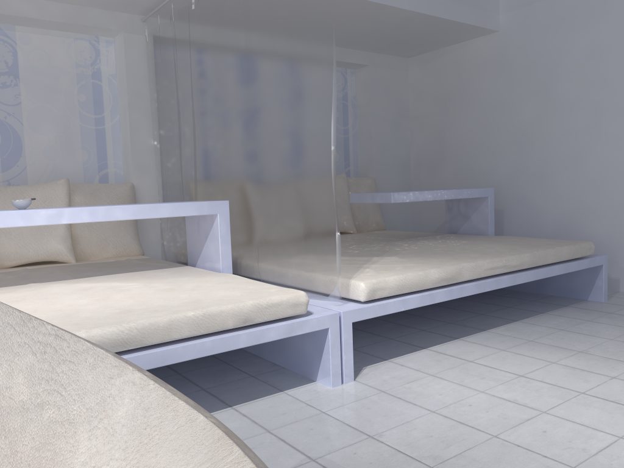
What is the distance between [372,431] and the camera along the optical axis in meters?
1.76

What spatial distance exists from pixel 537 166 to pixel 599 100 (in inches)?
25.1

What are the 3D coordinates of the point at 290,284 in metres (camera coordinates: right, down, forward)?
(-0.09, 0.23, 2.42)

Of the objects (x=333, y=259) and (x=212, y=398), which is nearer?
(x=212, y=398)

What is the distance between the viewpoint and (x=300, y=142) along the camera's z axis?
2.29 m

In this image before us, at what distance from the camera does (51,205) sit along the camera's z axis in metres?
3.23

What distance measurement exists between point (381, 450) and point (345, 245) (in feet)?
6.82

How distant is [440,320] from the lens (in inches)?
124

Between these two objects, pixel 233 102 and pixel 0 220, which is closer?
pixel 0 220

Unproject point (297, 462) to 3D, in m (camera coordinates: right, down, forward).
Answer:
(-0.04, 0.67, 1.58)

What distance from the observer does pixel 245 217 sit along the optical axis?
2.69m

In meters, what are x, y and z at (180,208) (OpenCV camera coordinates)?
(-0.63, -0.12, 2.59)

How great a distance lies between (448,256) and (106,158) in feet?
7.87

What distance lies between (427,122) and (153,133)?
101 inches

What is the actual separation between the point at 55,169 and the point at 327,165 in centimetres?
226

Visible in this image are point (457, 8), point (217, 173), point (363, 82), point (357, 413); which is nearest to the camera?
point (357, 413)

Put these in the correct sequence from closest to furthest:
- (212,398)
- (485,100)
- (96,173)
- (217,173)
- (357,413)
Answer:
(357,413), (212,398), (217,173), (96,173), (485,100)

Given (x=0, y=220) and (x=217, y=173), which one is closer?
(x=0, y=220)

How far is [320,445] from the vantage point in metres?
1.67

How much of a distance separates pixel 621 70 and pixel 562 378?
2481 millimetres

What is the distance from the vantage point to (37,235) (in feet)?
10.4

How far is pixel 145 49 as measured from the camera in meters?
3.67

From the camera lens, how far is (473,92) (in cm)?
460
